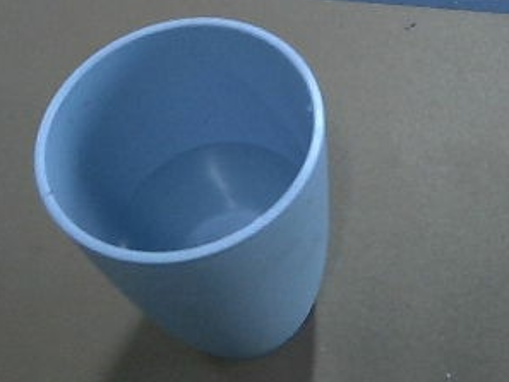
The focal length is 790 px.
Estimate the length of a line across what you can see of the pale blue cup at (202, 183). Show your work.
Physical size ≈ 7.5 cm
Edge pixels: (108, 278), (312, 74)
Size in pixels = √((312 − 108)² + (278 − 74)²) = 288 px
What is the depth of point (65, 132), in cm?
22.8
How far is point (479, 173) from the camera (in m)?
0.31
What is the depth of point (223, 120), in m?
0.27
